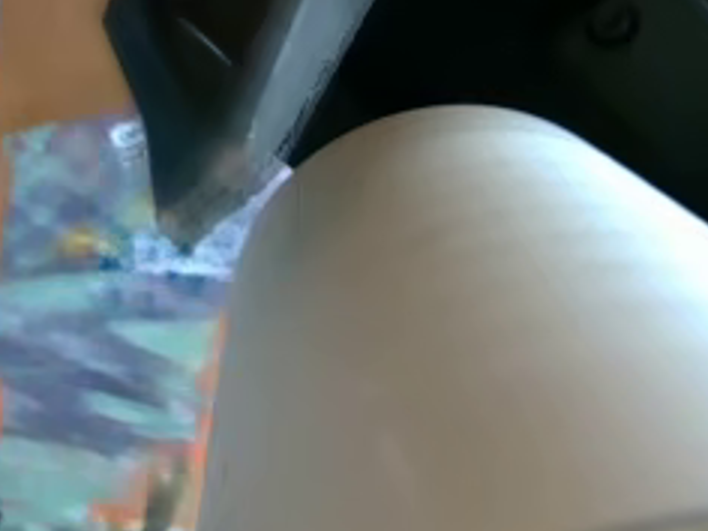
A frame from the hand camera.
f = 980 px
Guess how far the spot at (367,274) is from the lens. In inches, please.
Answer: roughly 3.7 inches
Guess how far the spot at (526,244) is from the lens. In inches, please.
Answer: roughly 3.6 inches
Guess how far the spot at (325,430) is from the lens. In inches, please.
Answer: roughly 3.1 inches
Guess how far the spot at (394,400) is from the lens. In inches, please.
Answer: roughly 3.0 inches
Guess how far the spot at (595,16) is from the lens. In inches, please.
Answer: roughly 6.4 inches
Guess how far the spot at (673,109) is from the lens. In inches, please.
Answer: roughly 6.6 inches
